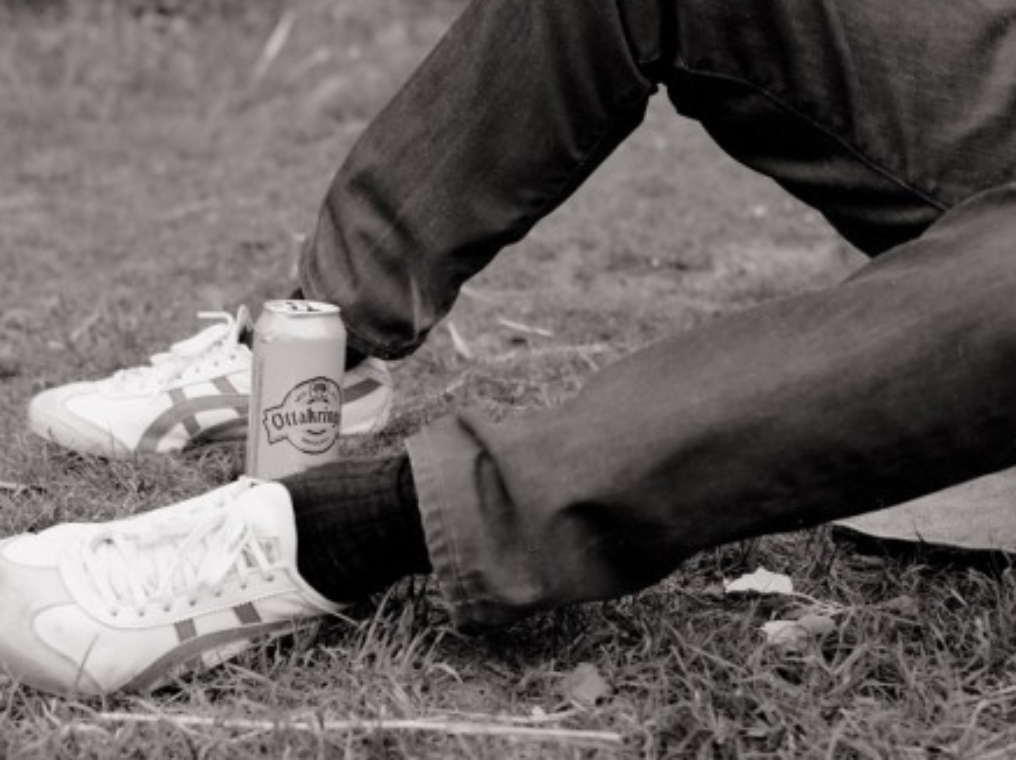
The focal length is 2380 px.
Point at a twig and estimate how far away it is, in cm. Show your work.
Pixel: (368, 726)
Endpoints: (98, 717), (619, 735)
Span in the image = √((619 − 98)² + (735 − 717)²) = 521 px
Physical span ≈ 33.6 cm
Depth = focal length × physical span / span in the image = 2380 × 33.6 / 521 = 153.5 cm
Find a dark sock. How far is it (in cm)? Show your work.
Pixel: (356, 526)
Endpoints: (354, 461), (361, 596)
Span in the image = √((361 − 354)² + (596 − 461)²) = 135 px
Physical span ≈ 8.9 cm
Depth = focal length × physical span / span in the image = 2380 × 8.9 / 135 = 156.9 cm
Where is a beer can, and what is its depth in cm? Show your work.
Pixel: (296, 386)
Endpoints: (280, 477), (305, 300)
Span in the image = √((305 − 280)² + (477 − 300)²) = 179 px
Physical span ≈ 13.4 cm
Depth = focal length × physical span / span in the image = 2380 × 13.4 / 179 = 178.2 cm
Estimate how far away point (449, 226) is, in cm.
172.9
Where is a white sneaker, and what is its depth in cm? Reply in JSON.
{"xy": [136, 591], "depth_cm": 158.8}
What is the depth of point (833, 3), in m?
1.574
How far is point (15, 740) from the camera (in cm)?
151.9
